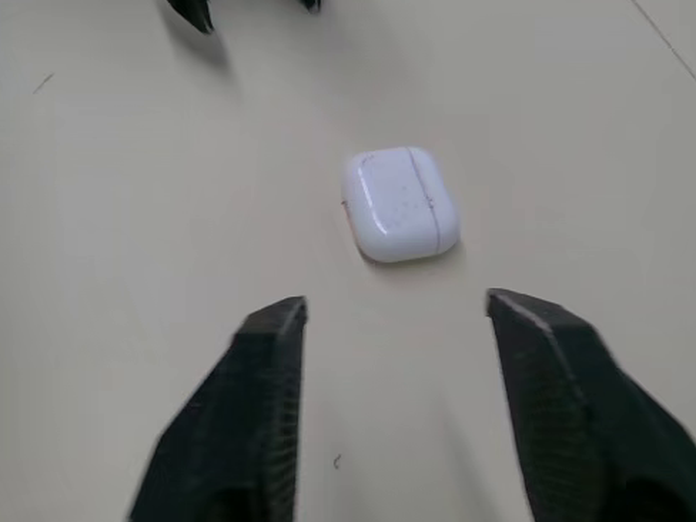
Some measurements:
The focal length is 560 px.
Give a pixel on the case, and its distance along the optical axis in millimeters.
[401, 206], 230 mm
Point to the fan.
The camera can't see the fan from here.
